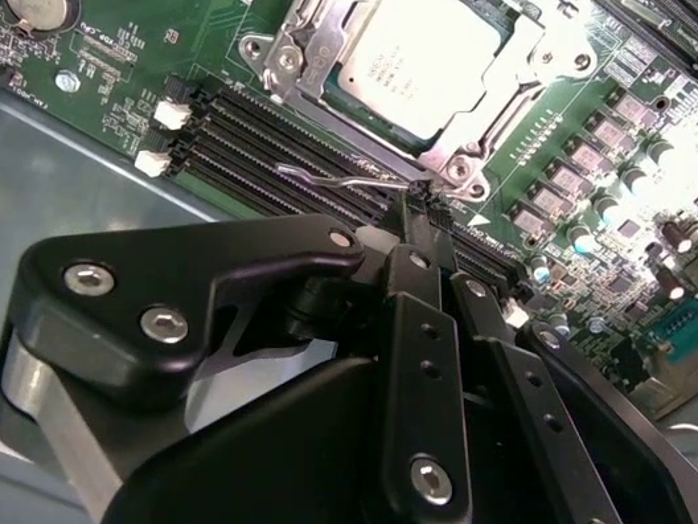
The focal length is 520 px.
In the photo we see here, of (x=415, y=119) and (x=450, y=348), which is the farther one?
(x=415, y=119)

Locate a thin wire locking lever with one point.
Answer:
(347, 181)

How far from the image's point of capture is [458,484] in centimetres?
6.5

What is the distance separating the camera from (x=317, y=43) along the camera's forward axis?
0.166 m

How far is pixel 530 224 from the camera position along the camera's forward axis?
0.632 ft

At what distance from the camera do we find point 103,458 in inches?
2.54

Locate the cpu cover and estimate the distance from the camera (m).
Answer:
(295, 56), 0.170 m

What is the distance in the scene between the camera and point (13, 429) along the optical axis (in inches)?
3.16

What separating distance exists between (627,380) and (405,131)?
14.0 centimetres

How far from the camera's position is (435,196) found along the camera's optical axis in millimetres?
162

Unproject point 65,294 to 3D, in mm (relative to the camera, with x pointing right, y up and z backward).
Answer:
(-37, -4, -70)

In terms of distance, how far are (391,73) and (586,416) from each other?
118mm

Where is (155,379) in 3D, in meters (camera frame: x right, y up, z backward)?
(-0.025, -0.015, -0.068)

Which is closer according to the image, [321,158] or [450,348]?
[450,348]

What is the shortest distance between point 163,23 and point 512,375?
6.26 inches

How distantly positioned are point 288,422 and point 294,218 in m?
0.049

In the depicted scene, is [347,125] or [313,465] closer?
[313,465]

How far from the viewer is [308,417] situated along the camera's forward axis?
0.244ft

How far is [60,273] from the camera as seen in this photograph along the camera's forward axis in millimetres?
72
